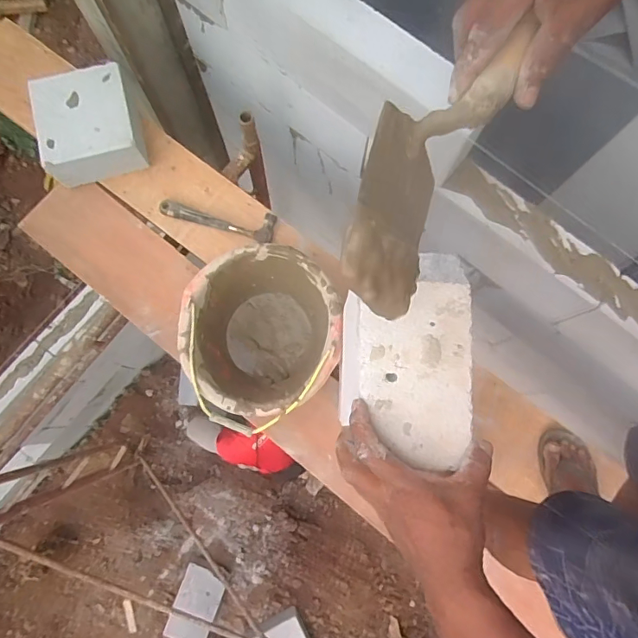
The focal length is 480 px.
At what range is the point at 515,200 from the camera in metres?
1.07

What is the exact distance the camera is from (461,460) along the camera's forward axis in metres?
0.41

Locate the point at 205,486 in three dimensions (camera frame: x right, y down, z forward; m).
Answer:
(-0.629, 0.926, 2.673)

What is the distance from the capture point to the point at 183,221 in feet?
3.62

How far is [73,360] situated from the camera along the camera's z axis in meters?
1.15

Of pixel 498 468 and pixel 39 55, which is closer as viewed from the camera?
pixel 498 468

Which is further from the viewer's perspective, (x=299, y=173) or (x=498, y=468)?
(x=299, y=173)

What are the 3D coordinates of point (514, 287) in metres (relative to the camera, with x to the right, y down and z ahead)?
(0.495, -0.080, 1.221)

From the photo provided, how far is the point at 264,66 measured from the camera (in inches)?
46.62

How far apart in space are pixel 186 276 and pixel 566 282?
83.0 centimetres

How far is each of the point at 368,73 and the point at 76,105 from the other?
2.112ft

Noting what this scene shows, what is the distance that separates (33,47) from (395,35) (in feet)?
3.08

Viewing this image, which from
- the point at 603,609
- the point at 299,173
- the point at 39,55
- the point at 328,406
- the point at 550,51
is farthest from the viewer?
the point at 299,173

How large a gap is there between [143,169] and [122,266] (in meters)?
0.24

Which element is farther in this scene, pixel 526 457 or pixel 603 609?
pixel 526 457

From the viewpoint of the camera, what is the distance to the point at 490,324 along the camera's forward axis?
1557 millimetres

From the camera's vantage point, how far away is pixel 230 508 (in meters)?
2.67

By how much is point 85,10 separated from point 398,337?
4.616ft

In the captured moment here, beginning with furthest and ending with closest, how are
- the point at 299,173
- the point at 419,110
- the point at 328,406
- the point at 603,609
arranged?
the point at 299,173 > the point at 328,406 > the point at 419,110 > the point at 603,609

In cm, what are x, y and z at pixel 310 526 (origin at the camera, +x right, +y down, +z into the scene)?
(-4.6, 117.4, 272.6)

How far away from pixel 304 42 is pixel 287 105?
26.7 centimetres

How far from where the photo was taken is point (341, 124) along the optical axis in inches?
44.75

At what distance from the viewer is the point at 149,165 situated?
3.677 feet
